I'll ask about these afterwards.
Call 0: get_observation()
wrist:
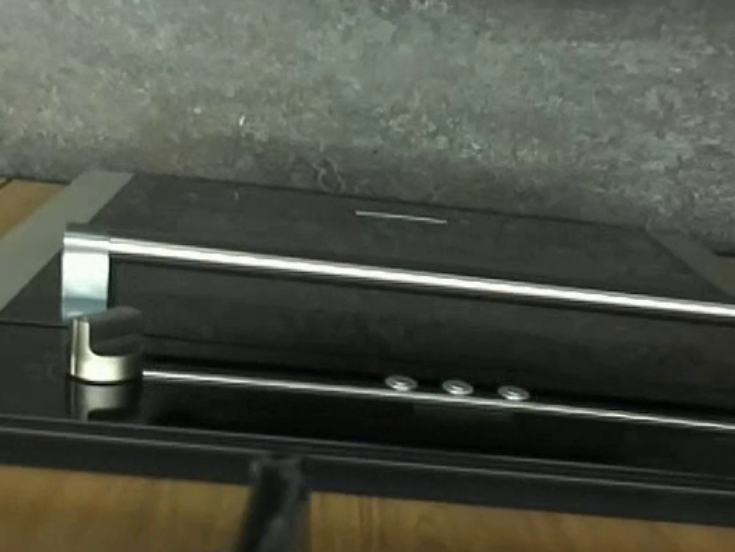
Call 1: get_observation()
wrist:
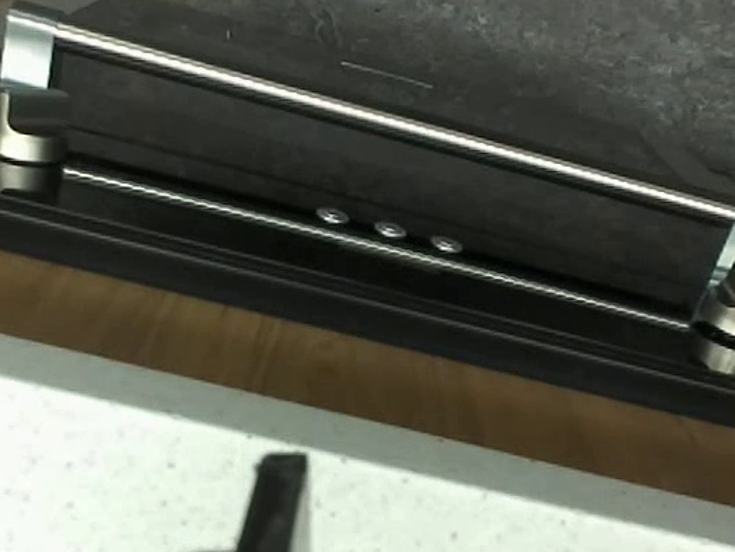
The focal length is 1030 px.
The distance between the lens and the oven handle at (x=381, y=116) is 23.8 inches.
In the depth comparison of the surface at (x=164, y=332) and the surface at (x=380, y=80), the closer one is the surface at (x=164, y=332).
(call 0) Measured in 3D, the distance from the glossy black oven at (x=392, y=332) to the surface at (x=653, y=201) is 27.9 inches.
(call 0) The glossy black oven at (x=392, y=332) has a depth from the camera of 24.8 inches.
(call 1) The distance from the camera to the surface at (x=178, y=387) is 13.5 inches.
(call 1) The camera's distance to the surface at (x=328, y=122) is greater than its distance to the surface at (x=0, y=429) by 11.0 inches.
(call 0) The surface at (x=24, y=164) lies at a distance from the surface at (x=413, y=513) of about 35.5 inches.
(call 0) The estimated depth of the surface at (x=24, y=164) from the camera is 48.1 inches.
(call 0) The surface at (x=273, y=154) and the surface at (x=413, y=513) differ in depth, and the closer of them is the surface at (x=413, y=513).
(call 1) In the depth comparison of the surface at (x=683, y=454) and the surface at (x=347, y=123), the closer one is the surface at (x=683, y=454).
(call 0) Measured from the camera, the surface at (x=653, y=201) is 49.0 inches away.
